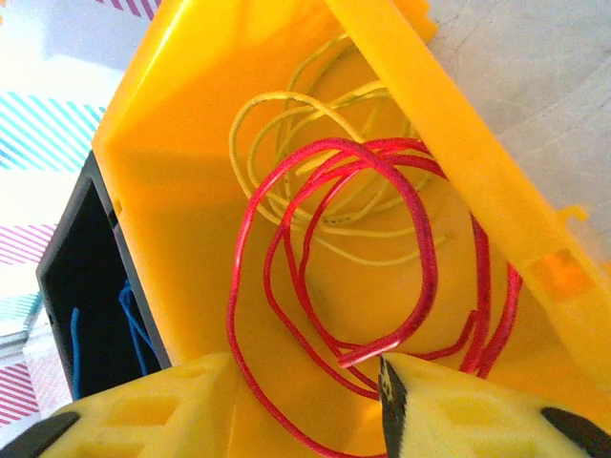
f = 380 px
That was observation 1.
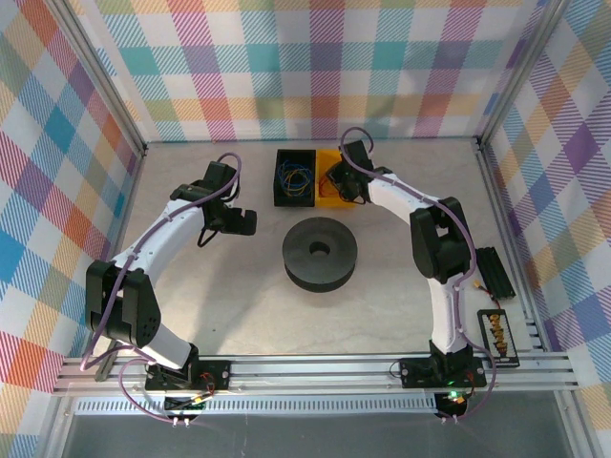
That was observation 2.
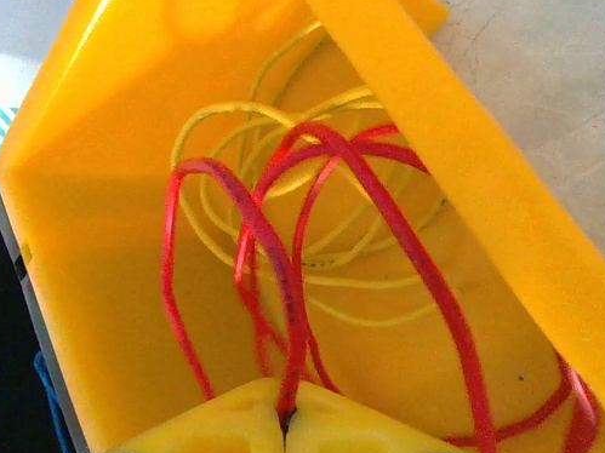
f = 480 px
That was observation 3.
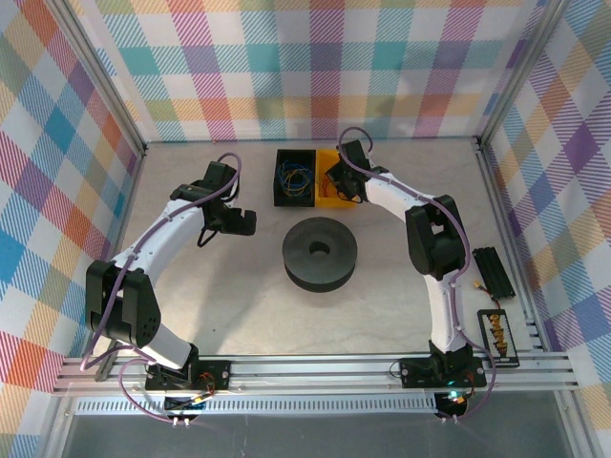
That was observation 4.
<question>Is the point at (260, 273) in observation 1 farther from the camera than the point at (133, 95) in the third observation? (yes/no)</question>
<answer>yes</answer>
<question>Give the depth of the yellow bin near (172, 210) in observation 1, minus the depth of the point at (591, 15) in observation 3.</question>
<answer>35 mm</answer>
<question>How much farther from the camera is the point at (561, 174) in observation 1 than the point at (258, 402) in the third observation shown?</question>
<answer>40 mm</answer>
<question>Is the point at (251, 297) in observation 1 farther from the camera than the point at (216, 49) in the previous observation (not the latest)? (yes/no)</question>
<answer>yes</answer>
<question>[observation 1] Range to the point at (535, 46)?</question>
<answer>121 mm</answer>
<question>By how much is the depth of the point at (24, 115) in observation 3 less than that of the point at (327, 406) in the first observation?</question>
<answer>23 mm</answer>
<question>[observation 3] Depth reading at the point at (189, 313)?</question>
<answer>153 mm</answer>
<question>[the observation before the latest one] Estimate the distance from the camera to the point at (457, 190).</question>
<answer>62 mm</answer>
